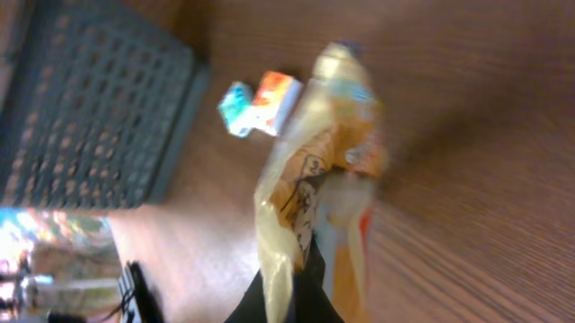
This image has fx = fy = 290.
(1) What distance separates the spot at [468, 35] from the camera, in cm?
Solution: 23.9
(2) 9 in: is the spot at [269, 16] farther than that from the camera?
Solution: yes
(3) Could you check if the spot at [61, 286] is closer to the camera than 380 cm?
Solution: yes
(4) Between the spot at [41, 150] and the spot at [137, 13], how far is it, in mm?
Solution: 272
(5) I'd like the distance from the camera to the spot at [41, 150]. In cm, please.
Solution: 44.5
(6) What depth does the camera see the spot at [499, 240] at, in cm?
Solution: 19.2
